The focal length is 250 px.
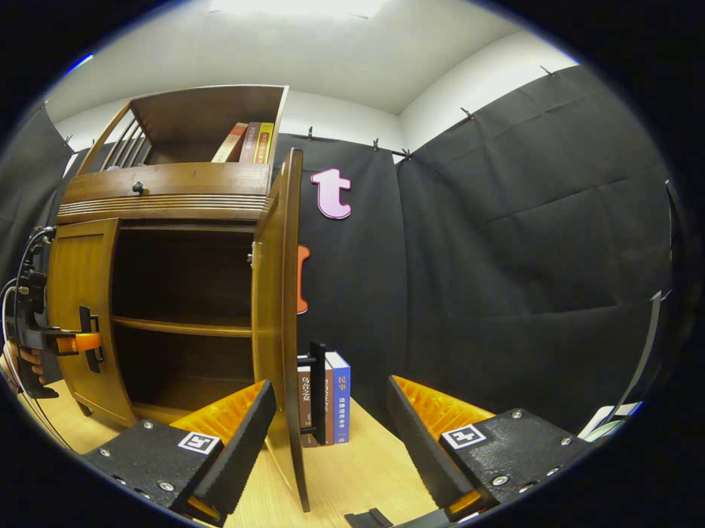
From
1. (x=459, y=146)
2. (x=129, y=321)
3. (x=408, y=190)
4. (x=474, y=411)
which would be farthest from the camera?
(x=408, y=190)

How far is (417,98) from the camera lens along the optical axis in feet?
6.388

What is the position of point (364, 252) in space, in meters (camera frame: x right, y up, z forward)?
(0.059, 0.061, 1.122)

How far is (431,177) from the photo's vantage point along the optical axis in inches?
43.58

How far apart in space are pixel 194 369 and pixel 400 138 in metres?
2.613

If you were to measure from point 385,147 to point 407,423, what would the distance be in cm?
158.3

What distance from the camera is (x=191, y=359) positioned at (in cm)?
68.4

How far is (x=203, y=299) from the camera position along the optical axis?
2.352ft

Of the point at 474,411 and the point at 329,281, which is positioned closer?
the point at 474,411

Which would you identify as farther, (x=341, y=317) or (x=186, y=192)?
(x=341, y=317)

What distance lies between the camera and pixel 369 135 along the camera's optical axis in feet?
6.491

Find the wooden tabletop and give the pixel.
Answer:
(358,466)

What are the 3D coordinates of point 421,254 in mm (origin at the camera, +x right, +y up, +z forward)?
(328, 51, 1111)

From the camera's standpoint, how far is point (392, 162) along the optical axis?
130.8 cm

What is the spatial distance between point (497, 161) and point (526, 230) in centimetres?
33.9

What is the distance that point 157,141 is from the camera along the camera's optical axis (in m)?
0.663

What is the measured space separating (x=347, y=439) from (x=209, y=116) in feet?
4.251

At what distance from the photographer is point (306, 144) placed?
3.820 ft
